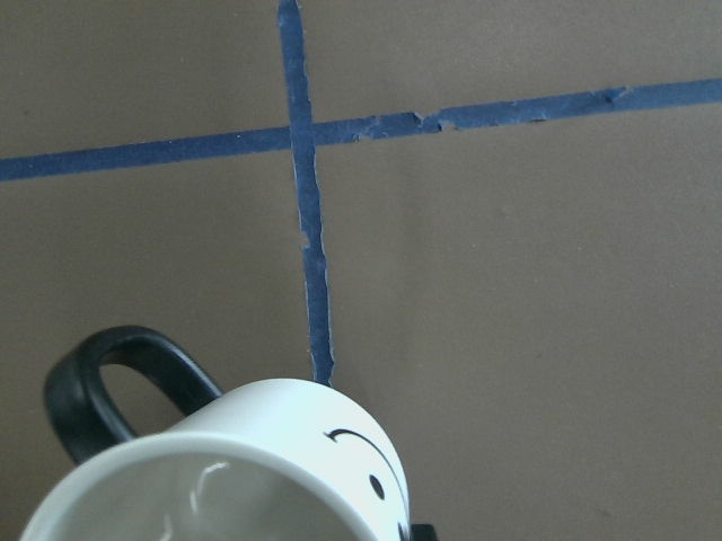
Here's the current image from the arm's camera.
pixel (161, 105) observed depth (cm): 22.6
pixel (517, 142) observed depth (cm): 21.7
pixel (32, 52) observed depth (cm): 23.0
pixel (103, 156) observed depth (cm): 22.7
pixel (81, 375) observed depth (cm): 12.5
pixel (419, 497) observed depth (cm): 21.5
